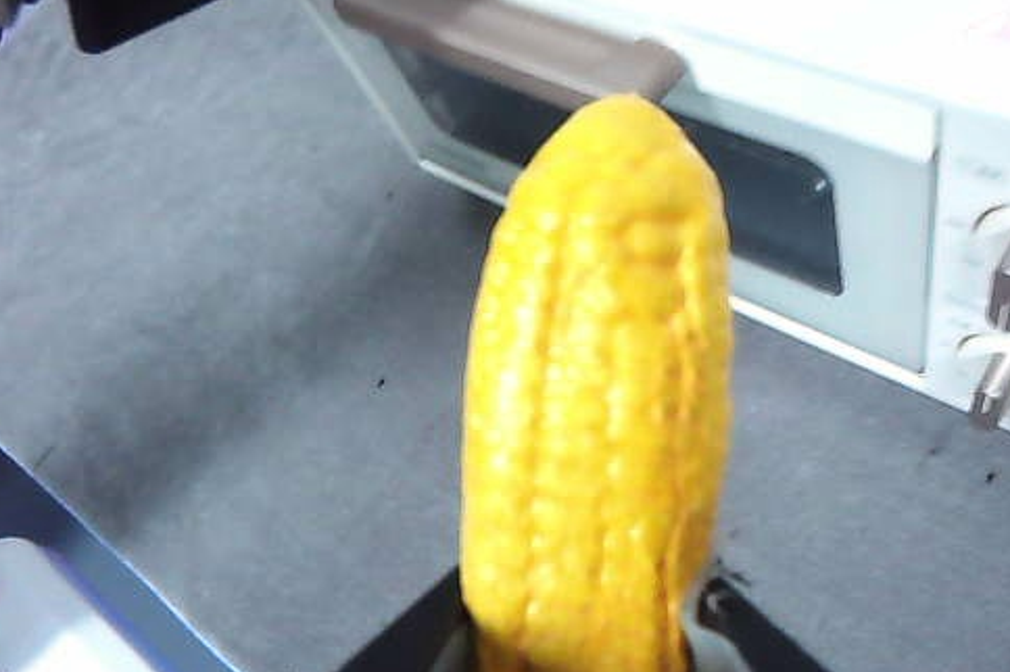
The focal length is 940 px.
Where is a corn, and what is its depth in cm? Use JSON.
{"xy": [597, 372], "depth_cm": 10.9}
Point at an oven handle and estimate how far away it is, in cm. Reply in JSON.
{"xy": [560, 63], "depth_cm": 29.5}
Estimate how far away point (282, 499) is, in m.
0.49
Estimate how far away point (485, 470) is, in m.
0.11
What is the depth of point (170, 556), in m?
0.49
